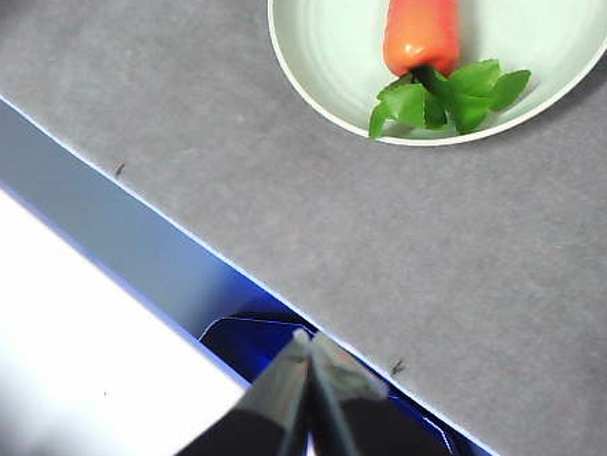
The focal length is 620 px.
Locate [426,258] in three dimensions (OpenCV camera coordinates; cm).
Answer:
(6.7, 1.7, 33.6)

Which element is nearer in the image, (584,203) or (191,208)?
(584,203)

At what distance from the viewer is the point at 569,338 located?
30.6 cm

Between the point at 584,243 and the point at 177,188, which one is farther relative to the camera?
the point at 177,188

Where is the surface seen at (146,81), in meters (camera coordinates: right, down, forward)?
(-0.105, -0.097, 0.415)

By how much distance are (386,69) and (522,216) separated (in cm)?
11.5

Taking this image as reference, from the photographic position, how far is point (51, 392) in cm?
39.7

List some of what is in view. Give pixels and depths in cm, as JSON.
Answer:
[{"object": "green plate", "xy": [547, 2], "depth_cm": 34.5}]

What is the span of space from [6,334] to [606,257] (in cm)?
36.2

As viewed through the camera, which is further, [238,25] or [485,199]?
[238,25]

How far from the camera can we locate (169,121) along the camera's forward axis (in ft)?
1.320

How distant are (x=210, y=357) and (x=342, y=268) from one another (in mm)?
103

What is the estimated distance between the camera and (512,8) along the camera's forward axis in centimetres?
35.1

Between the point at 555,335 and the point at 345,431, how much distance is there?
0.821ft

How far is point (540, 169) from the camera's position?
32.9 cm

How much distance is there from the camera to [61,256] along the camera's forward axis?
1.351 feet

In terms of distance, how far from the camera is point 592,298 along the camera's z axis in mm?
307

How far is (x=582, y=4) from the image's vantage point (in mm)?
336
